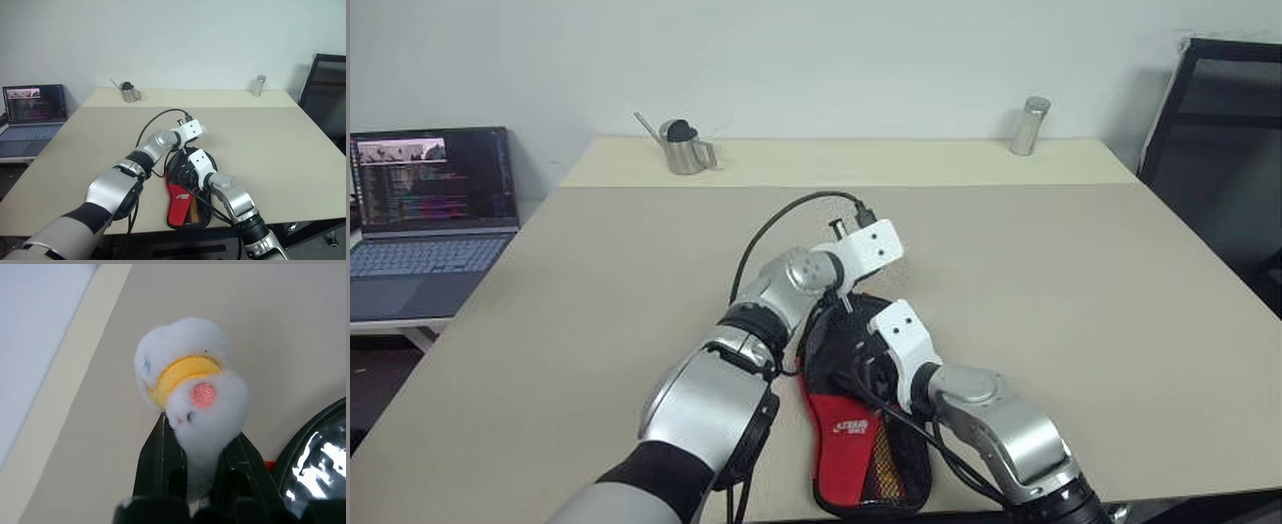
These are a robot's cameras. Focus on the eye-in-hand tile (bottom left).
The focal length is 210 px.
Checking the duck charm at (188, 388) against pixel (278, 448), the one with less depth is the duck charm at (188, 388).
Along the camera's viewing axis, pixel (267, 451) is 14.5 centimetres out.
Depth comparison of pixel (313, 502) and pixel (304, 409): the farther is pixel (304, 409).
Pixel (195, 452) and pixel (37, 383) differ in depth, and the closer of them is pixel (195, 452).
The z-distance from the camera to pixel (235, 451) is 6.5 centimetres.
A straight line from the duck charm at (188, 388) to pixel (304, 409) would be 10.9 centimetres long.
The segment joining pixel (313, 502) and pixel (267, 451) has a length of 9.5 centimetres.
